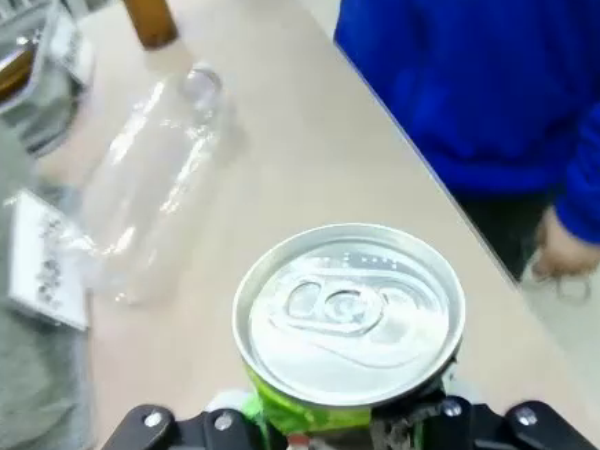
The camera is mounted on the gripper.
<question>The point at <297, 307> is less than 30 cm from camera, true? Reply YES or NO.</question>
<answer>YES</answer>
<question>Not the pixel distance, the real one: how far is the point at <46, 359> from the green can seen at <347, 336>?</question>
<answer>approx. 28.7 cm</answer>
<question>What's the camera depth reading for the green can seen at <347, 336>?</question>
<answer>approx. 10.6 cm</answer>
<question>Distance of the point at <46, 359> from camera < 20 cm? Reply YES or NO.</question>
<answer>NO</answer>
